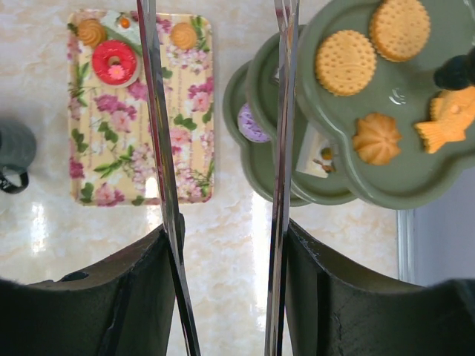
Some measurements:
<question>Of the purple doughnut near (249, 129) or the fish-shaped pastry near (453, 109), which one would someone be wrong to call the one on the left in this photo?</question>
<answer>The fish-shaped pastry</answer>
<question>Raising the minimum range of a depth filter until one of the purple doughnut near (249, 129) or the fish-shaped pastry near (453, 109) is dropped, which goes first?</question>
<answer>The fish-shaped pastry</answer>
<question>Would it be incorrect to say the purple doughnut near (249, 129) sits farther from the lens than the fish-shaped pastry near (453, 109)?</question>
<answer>No</answer>
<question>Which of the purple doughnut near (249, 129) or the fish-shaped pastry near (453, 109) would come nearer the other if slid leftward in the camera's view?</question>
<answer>The fish-shaped pastry</answer>
